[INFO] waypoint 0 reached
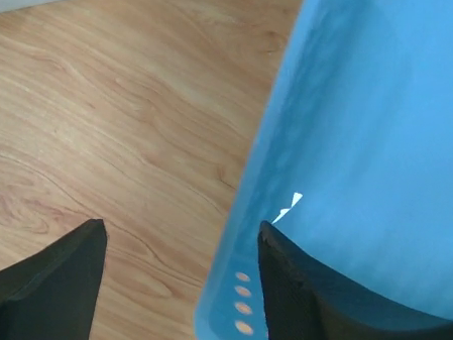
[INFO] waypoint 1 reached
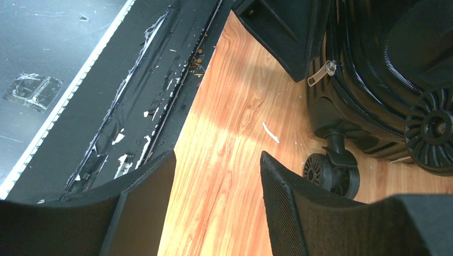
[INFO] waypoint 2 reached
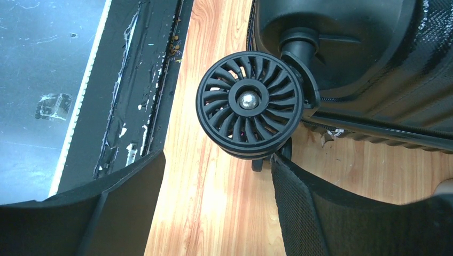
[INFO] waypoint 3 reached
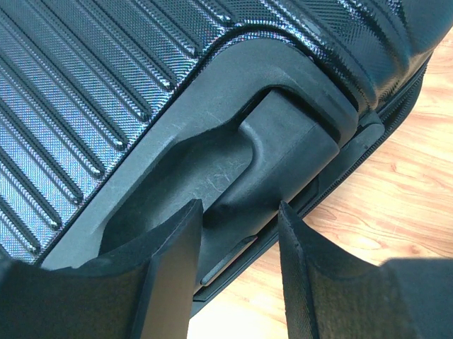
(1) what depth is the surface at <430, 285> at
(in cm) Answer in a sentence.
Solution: From the lens, the surface at <430, 285> is about 3.0 cm away.
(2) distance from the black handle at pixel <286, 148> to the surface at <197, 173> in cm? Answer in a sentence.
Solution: From the black handle at pixel <286, 148> to the surface at <197, 173> it is 4.8 cm.
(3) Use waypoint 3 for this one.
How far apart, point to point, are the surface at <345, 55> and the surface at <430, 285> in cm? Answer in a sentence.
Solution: The actual distance between the surface at <345, 55> and the surface at <430, 285> is close to 11.5 cm.
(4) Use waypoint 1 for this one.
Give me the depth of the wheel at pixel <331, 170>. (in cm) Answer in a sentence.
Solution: From where the picture was taken, the wheel at pixel <331, 170> is about 24.2 cm away.
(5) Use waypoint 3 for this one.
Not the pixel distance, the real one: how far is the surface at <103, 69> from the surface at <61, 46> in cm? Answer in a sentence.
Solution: From the surface at <103, 69> to the surface at <61, 46> it is 2.9 cm.
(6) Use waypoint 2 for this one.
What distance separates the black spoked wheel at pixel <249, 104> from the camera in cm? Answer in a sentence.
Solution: The camera is separated from the black spoked wheel at pixel <249, 104> by 11.1 cm.
